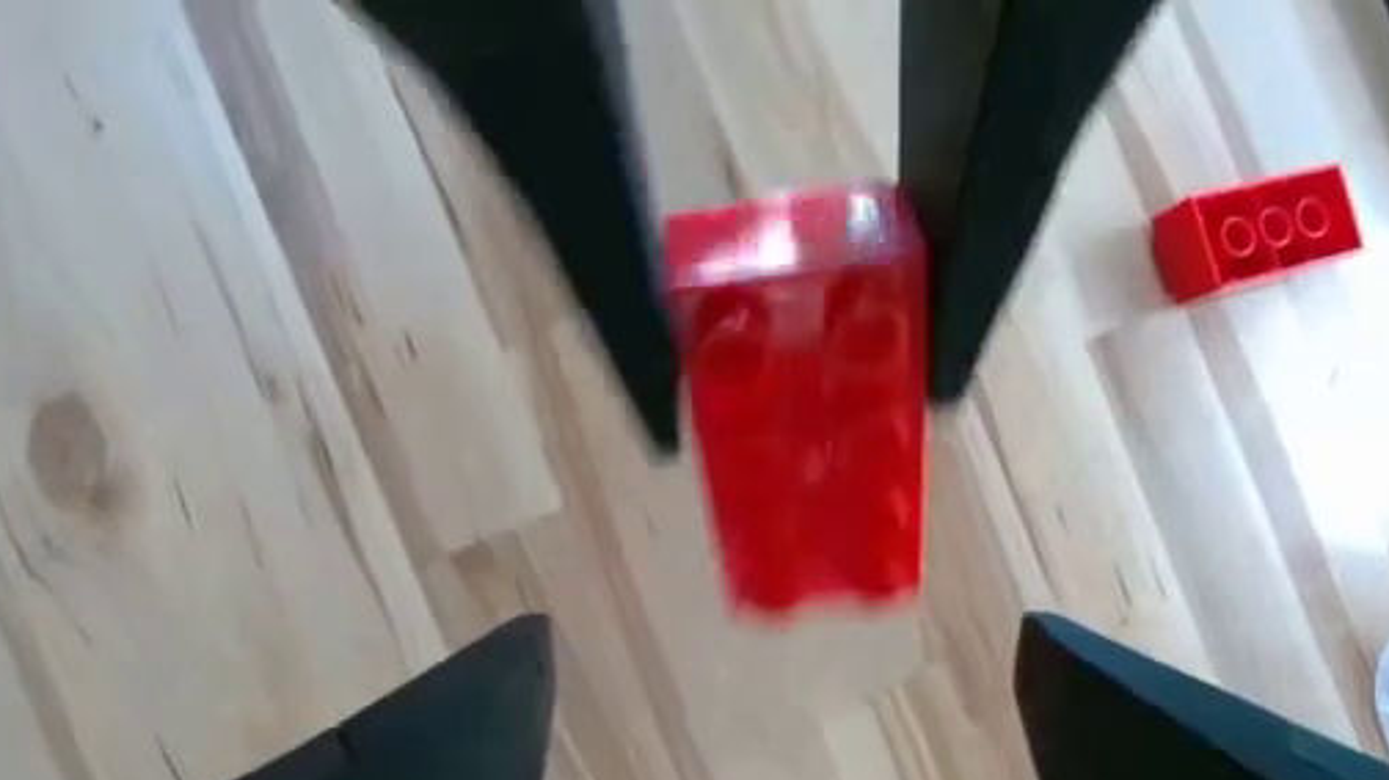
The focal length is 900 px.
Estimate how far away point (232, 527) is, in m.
0.230
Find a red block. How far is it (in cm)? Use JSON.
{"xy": [1247, 232], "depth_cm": 29.7}
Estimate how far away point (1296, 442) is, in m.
0.318
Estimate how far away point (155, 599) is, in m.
0.224
